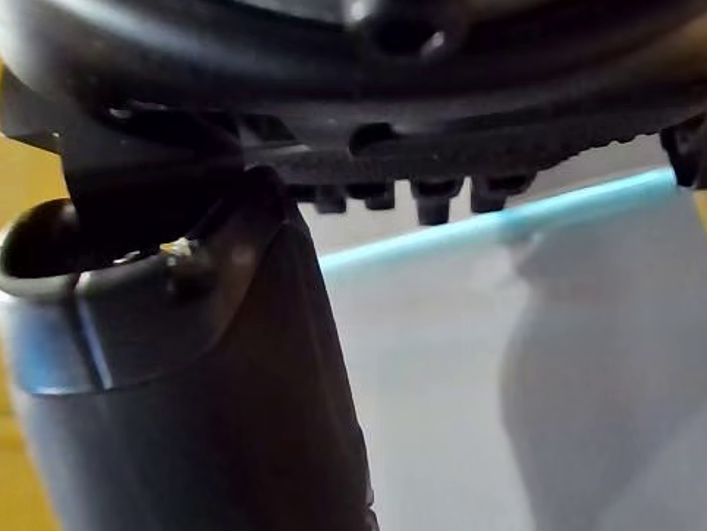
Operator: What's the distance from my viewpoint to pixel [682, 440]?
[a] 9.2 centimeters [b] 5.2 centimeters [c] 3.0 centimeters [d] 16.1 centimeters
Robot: [d]
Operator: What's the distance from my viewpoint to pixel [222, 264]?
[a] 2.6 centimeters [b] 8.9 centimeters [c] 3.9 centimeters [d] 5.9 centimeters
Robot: [d]
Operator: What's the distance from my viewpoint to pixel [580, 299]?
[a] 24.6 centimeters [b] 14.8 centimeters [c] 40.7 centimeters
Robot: [b]
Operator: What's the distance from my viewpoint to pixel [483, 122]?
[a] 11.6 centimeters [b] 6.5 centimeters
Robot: [b]
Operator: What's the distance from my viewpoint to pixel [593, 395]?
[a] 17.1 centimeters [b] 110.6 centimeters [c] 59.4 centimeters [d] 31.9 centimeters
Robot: [a]
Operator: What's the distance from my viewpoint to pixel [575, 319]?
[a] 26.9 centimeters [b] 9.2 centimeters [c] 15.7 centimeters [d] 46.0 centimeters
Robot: [c]
